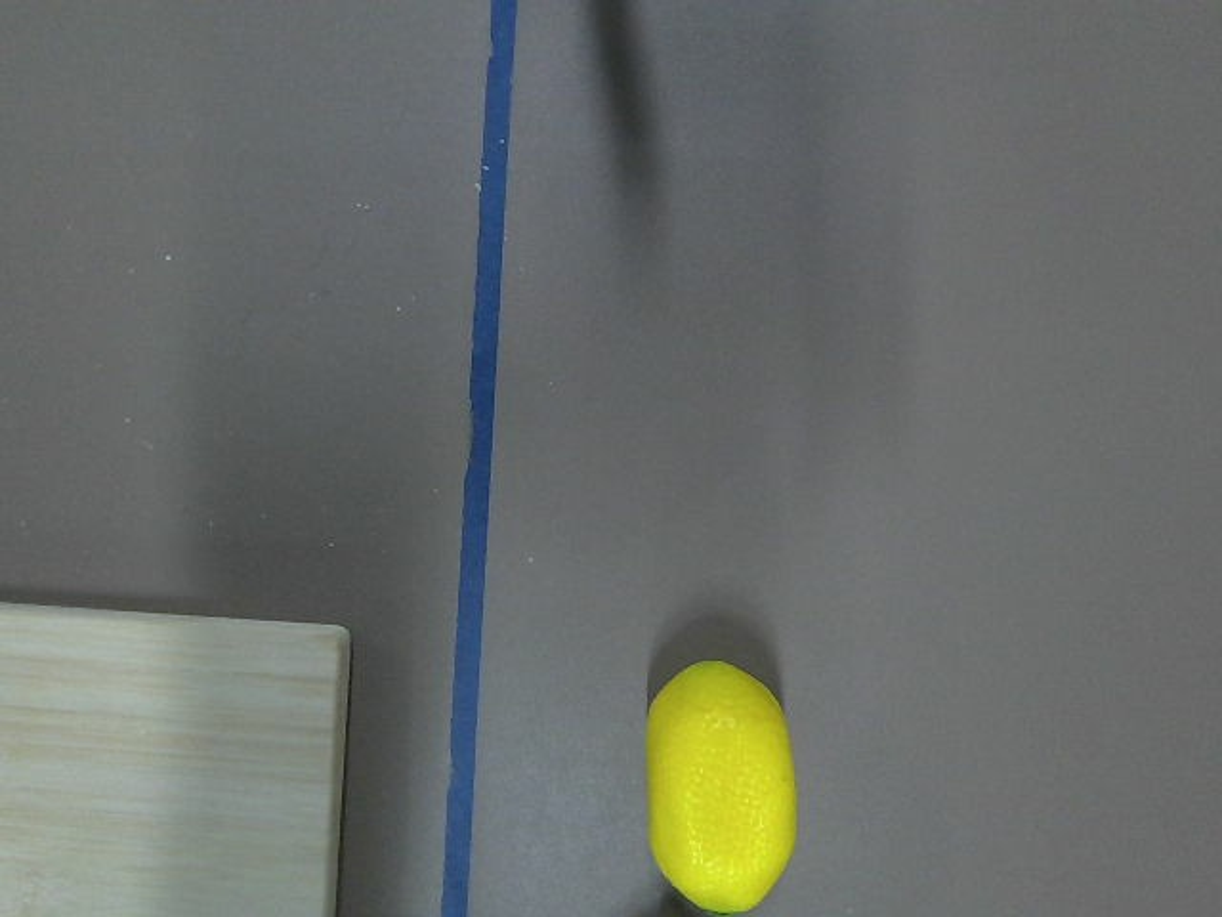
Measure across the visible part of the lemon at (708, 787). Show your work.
True size ≈ 5.1 cm
Edge pixels: (648, 789), (795, 785)
Size in the image = √((795 − 648)² + (789 − 785)²) = 147 px
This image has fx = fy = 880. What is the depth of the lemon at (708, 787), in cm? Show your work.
Depth = focal length × true size ÷ size in the image = 880 × 5.1 ÷ 147 = 30.5 cm
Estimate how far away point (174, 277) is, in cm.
34.6
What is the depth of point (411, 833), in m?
0.34
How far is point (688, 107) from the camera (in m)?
0.35
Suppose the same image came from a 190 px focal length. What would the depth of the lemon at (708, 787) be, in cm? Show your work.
Depth = focal length × true size ÷ size in the image = 190 × 5.1 ÷ 147 = 6.6 cm
